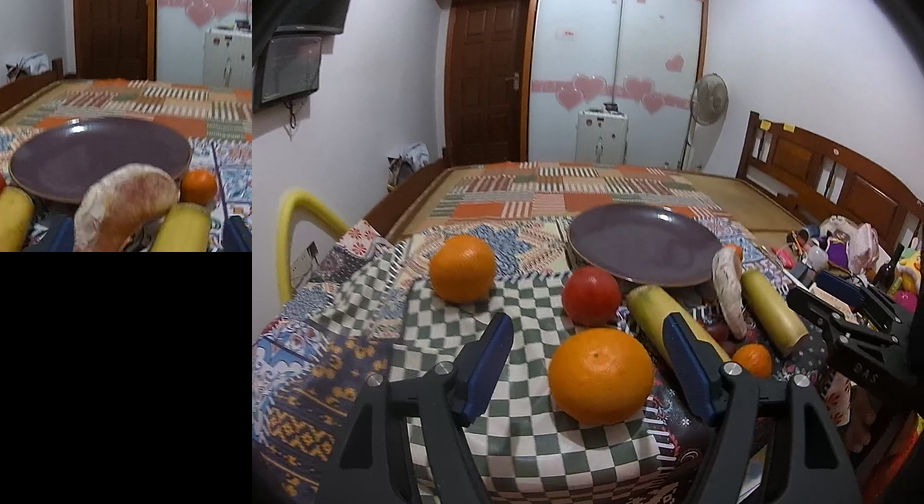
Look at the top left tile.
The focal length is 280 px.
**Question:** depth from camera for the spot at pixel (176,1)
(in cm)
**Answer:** 198.5 cm

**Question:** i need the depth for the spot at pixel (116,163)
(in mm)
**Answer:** 302 mm

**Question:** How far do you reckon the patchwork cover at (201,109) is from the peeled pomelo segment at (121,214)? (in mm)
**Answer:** 910 mm

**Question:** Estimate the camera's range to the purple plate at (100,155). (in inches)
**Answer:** 12.6 in

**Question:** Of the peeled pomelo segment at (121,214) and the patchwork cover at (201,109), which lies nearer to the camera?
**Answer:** The peeled pomelo segment

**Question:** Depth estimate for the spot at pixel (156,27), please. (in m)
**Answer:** 2.097 m

